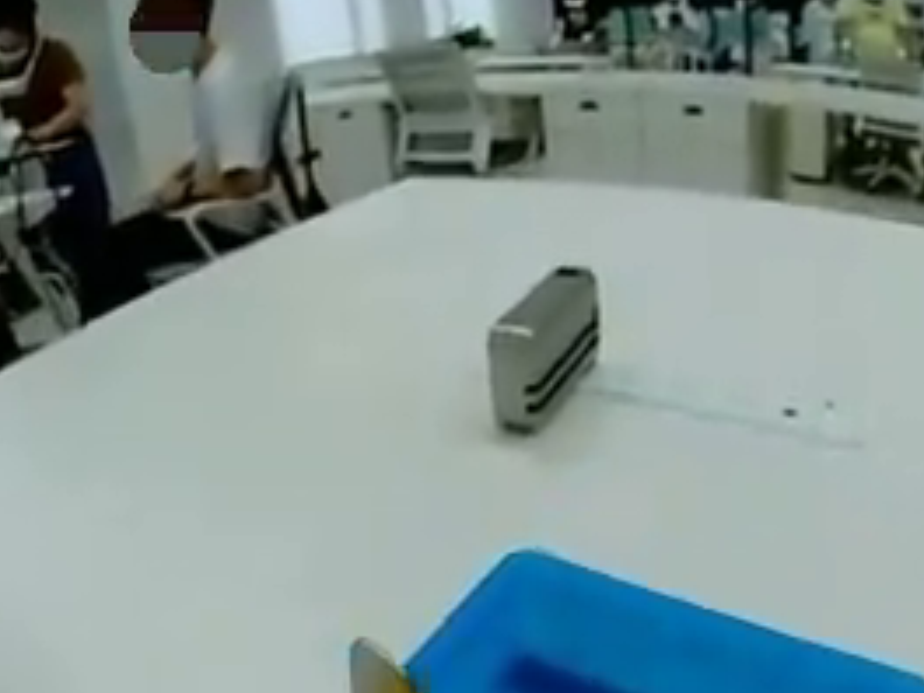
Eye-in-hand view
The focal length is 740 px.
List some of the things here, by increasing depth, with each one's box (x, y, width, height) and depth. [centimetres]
- gray metal box: [486, 266, 112, 168]; 41.8 cm
- white cabinet: [640, 77, 112, 119]; 209.3 cm
- white cabinet: [542, 77, 102, 105]; 228.4 cm
- office chair: [378, 42, 116, 133]; 254.9 cm
- white cabinet: [308, 102, 84, 101]; 288.2 cm

